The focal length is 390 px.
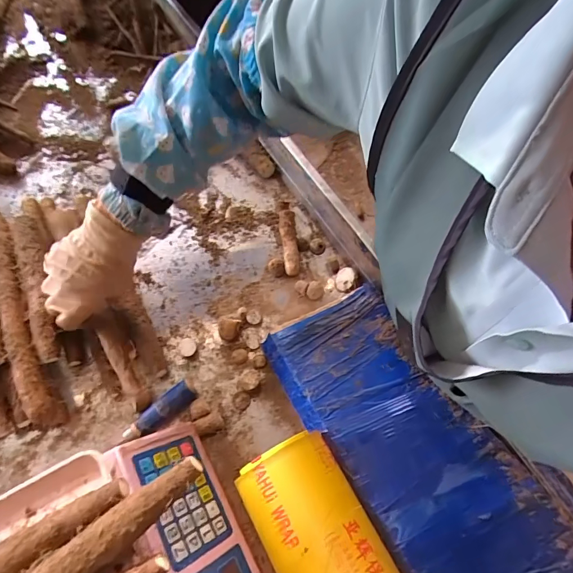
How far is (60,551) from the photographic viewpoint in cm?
30.4

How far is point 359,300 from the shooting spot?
1.668 feet

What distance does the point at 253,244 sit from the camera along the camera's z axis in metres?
0.614

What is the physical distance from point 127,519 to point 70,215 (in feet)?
1.490

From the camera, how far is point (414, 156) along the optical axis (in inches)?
9.30

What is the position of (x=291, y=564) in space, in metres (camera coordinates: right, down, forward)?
(0.004, 0.250, 0.353)

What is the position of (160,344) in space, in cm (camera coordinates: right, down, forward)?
(-17.0, 7.8, 53.1)

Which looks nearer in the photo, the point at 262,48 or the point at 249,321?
the point at 262,48

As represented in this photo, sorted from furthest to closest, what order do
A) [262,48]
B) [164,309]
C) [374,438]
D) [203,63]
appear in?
[164,309], [374,438], [203,63], [262,48]

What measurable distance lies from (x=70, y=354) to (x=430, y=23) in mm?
536

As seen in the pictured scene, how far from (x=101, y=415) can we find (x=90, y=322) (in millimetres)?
123

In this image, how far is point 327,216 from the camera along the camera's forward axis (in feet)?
1.873

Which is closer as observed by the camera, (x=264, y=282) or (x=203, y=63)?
(x=203, y=63)

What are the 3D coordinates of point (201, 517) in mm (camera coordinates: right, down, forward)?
(-87, 236, 403)

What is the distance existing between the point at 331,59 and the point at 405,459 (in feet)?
1.279

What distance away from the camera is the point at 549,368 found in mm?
225

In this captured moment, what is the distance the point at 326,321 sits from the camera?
49.6 cm

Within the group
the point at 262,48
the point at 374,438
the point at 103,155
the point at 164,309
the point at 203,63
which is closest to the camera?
the point at 262,48

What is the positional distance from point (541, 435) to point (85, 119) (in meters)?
0.839

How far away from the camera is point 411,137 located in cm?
23.2

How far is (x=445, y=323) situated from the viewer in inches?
10.62

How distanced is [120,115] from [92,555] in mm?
372

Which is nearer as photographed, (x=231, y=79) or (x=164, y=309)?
(x=231, y=79)
